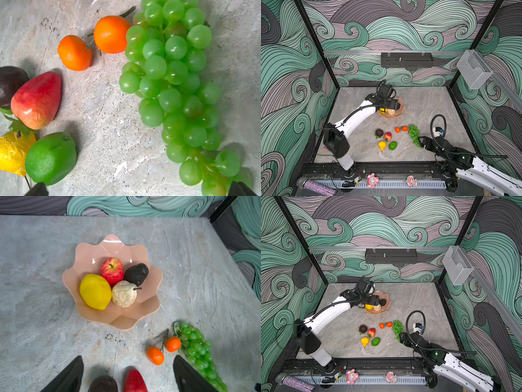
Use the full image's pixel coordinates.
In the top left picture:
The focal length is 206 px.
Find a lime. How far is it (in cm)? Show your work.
Pixel: (50, 157)
Endpoints: (35, 142), (67, 174)
Size in the image = √((67 − 35)² + (174 − 142)²) = 45 px
Physical size ≈ 5.1 cm
Distance = focal length × physical size / size in the image = 206 × 5.1 / 45 = 23.3 cm
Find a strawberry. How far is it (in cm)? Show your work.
Pixel: (38, 100)
Endpoints: (24, 83), (57, 112)
Size in the image = √((57 − 24)² + (112 − 83)²) = 44 px
Physical size ≈ 5.5 cm
Distance = focal length × physical size / size in the image = 206 × 5.5 / 44 = 25.8 cm
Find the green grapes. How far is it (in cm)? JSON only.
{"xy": [172, 73], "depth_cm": 16.0}
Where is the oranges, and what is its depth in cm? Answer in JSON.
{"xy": [110, 35], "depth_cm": 21.4}
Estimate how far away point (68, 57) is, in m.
0.239
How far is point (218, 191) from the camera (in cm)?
15.2
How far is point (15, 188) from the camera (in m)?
0.319
